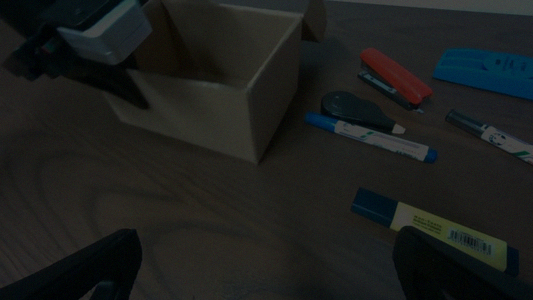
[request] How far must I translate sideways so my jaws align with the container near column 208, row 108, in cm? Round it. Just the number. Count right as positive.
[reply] -5
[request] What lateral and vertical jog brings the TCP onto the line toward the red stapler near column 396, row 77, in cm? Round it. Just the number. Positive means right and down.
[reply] [+15, -2]
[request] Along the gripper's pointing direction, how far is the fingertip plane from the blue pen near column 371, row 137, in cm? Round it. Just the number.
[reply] 19
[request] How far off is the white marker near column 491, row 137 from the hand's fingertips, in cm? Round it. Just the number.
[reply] 29
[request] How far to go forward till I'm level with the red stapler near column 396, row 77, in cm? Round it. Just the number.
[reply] 25
